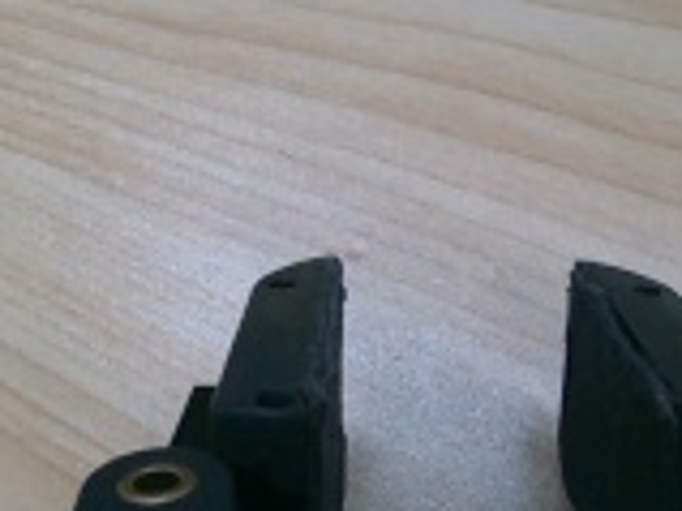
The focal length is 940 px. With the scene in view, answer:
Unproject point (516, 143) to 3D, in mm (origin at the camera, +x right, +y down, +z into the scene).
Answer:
(26, -16, 138)

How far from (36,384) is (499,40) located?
0.087 metres

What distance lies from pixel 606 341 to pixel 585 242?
0.153ft

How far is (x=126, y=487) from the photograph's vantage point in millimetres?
69

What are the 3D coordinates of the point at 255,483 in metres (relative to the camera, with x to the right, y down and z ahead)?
(-0.007, 0.018, 0.071)

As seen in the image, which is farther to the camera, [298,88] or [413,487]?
[298,88]

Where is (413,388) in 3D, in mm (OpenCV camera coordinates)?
(9, 17, 116)

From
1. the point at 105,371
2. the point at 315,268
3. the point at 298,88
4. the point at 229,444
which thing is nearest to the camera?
the point at 229,444

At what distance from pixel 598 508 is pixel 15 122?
10.6cm

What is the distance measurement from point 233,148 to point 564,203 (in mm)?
49

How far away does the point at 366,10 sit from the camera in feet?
0.514

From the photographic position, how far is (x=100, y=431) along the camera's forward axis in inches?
4.56

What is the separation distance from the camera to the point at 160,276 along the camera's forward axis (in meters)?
0.129

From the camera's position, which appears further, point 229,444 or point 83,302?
point 83,302

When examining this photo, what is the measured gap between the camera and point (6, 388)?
12.0cm

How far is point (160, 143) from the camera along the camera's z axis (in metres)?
0.143

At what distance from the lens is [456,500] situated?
107mm

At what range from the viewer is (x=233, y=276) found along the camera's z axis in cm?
12.8

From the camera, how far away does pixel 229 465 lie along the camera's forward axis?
0.071 meters

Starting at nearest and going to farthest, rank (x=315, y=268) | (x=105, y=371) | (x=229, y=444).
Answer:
(x=229, y=444)
(x=315, y=268)
(x=105, y=371)

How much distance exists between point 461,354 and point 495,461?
0.59 inches

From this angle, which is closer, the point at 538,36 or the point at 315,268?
the point at 315,268

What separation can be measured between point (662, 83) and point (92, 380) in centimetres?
9.4
